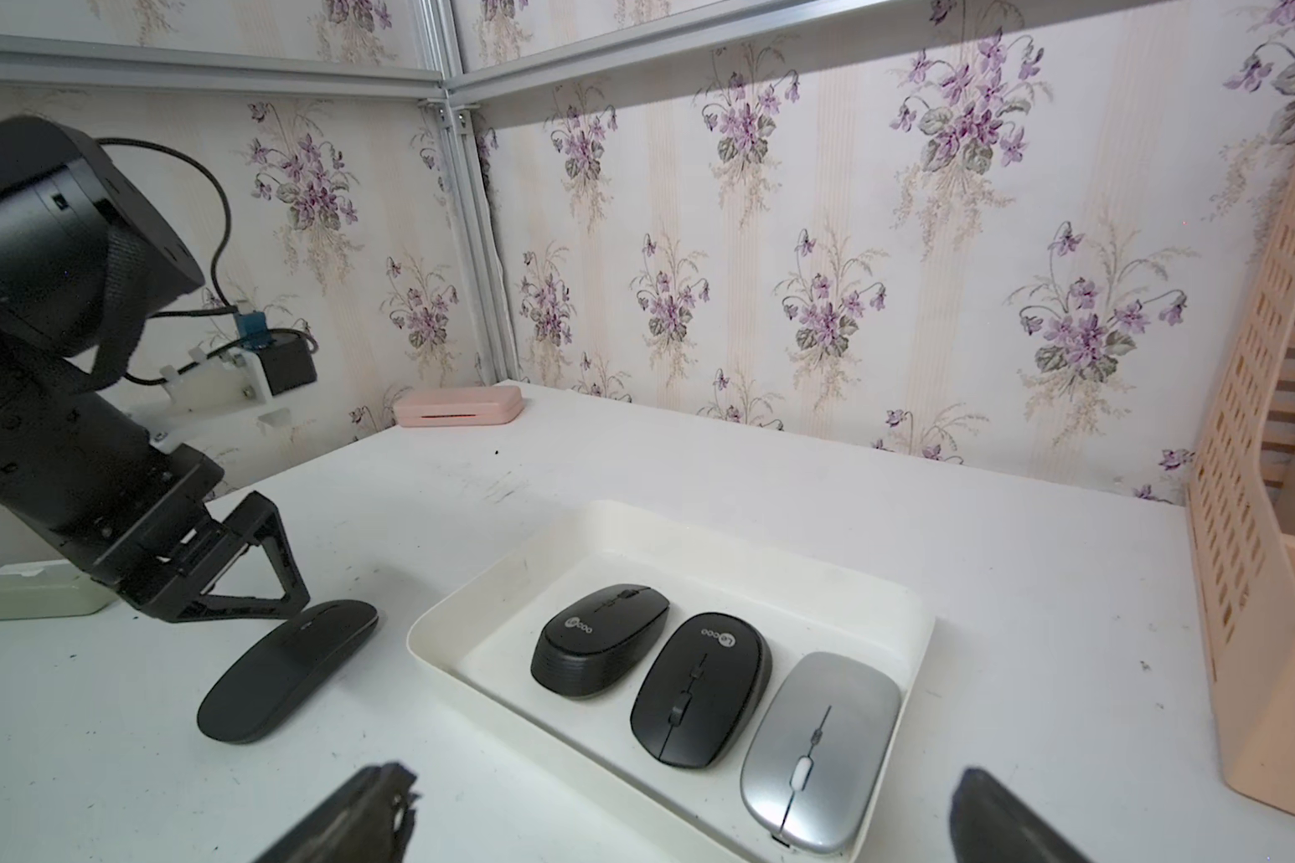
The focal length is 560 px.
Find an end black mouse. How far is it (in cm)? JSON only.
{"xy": [601, 634], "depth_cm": 34.5}
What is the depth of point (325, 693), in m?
0.355
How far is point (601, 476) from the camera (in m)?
0.585
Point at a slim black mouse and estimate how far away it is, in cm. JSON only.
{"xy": [306, 649], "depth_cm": 36.5}
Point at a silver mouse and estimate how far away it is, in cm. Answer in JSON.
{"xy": [814, 760], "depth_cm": 26.7}
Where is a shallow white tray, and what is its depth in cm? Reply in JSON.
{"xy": [814, 607], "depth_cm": 37.9}
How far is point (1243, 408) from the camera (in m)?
0.370
